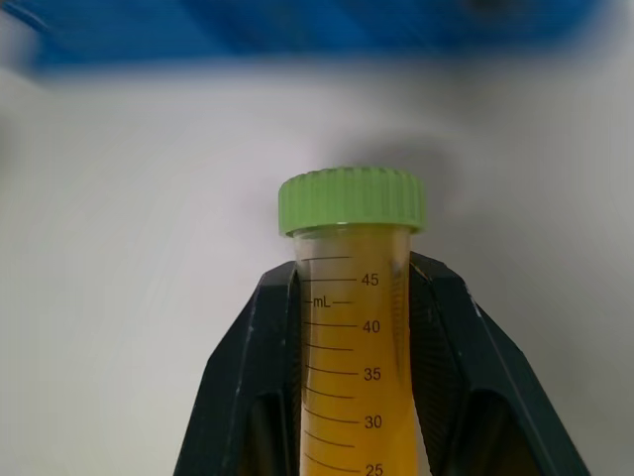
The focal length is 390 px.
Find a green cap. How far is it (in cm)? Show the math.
Position in the image: (369, 195)
Edges: (278, 201), (423, 198)
Size in the image = √((423 − 278)² + (201 − 198)²) = 145 px
True size ≈ 3.3 cm
Depth = focal length × true size / size in the image = 390 × 3.3 / 145 = 8.9 cm
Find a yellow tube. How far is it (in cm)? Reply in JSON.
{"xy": [358, 404], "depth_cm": 8.1}
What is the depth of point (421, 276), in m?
0.083
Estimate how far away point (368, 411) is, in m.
0.081
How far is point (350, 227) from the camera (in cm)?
8.4
